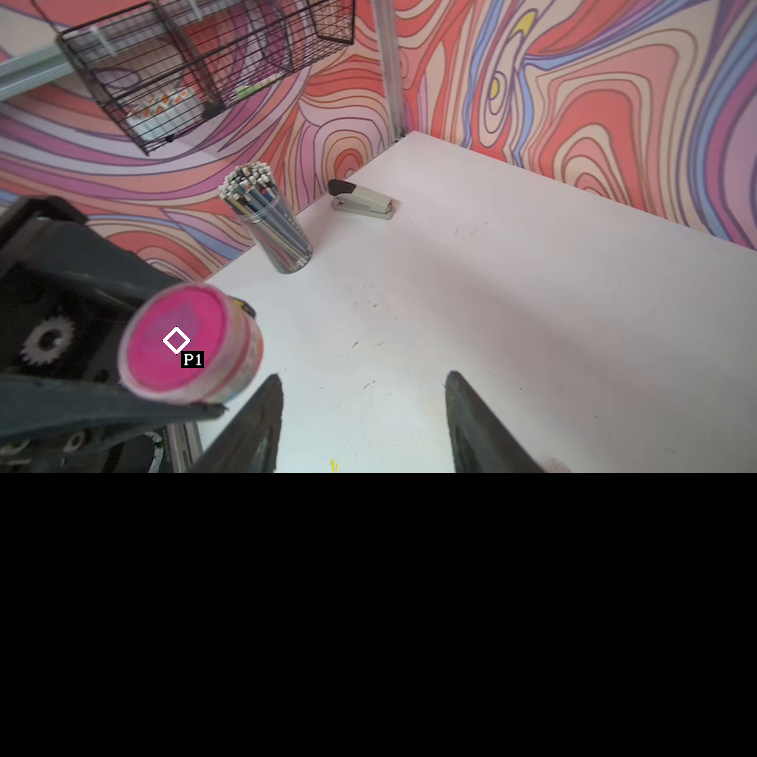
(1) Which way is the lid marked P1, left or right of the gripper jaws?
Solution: Left
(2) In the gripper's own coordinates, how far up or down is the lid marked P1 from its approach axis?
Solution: 27 mm up
